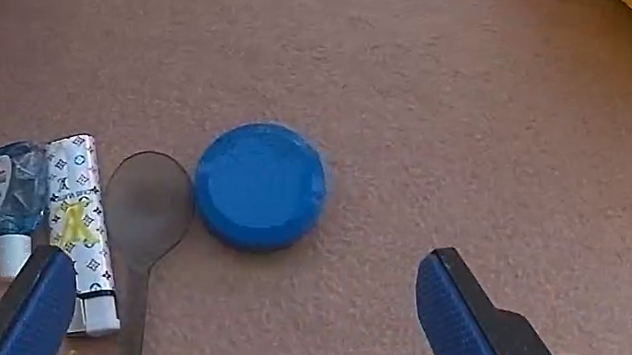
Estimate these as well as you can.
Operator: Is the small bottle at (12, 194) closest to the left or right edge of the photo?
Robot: Left
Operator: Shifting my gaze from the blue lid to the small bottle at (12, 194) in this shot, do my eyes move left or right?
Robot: Left
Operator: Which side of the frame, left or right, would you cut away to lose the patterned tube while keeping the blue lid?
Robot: Left
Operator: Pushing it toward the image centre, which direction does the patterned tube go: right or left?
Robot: Right
